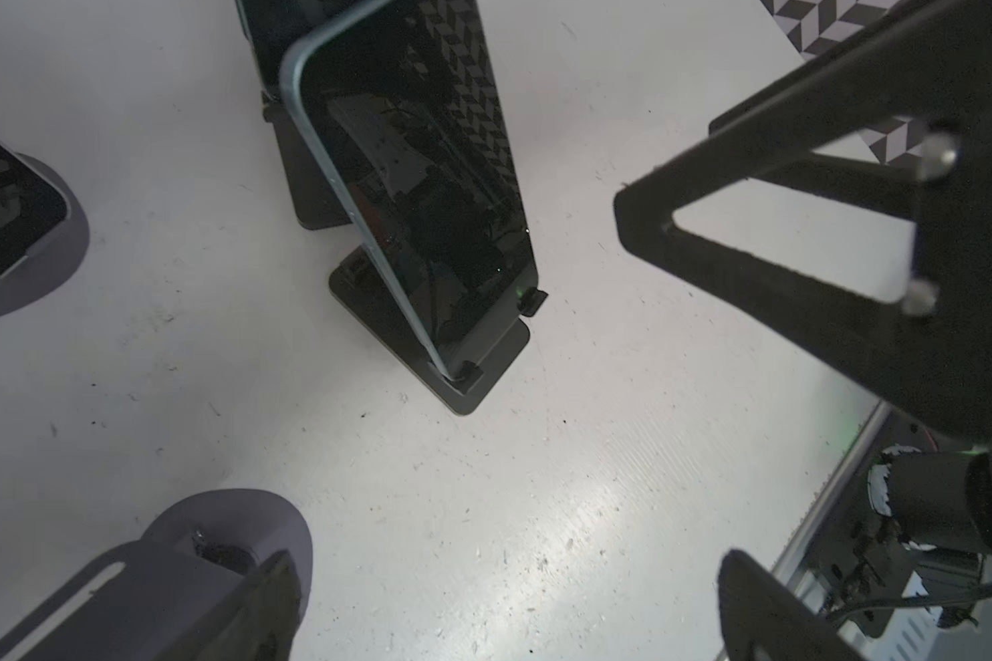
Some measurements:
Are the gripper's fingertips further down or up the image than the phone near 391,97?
down
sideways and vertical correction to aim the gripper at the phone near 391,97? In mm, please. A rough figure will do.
32 millimetres left, then 80 millimetres up
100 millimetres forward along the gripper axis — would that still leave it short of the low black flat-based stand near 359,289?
yes
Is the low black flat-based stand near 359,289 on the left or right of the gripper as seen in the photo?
left
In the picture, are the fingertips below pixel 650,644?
no
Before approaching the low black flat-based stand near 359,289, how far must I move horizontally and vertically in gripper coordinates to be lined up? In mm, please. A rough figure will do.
79 millimetres left, then 26 millimetres down
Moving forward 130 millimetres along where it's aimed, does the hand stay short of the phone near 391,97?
no
